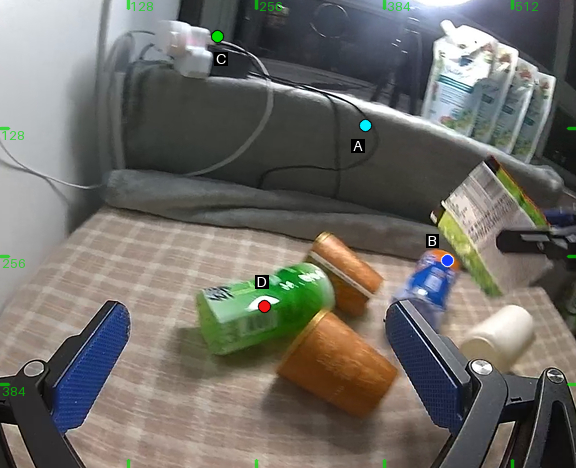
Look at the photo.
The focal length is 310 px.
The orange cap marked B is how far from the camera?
35.8 centimetres

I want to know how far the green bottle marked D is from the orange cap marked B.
25.3 centimetres

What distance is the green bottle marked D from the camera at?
24.7 centimetres

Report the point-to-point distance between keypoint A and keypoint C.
85.1 centimetres

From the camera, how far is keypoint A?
39.7 centimetres

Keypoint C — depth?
92.3 centimetres

